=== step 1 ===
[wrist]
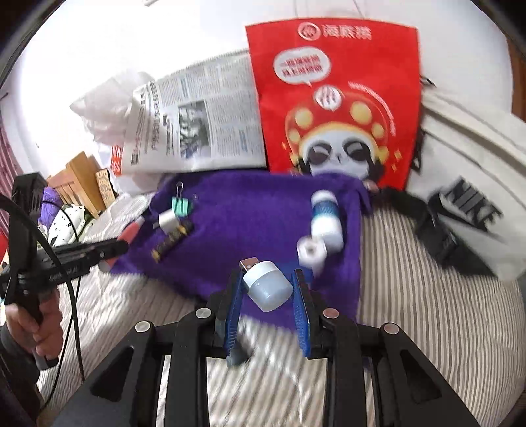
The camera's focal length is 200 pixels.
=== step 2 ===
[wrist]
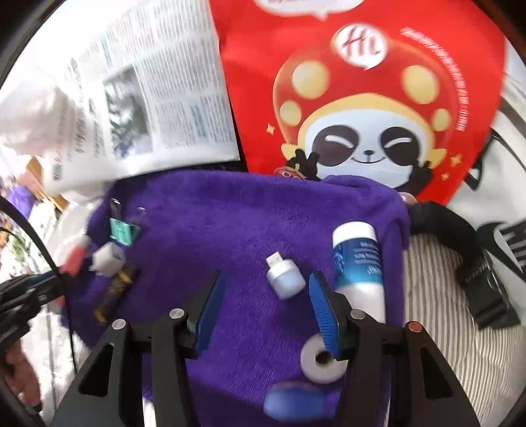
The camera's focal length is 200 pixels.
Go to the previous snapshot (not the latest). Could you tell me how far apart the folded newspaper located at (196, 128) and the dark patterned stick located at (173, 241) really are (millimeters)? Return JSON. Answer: {"result_mm": 195}
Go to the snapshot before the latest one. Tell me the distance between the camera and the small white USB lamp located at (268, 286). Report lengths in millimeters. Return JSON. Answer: {"result_mm": 106}
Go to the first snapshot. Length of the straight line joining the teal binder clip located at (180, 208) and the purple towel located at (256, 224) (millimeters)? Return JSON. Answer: {"result_mm": 141}
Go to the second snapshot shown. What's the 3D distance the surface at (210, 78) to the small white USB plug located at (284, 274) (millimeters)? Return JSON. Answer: {"result_mm": 164}
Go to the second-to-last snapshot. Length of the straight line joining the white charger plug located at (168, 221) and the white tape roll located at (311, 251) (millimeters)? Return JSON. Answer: {"result_mm": 212}
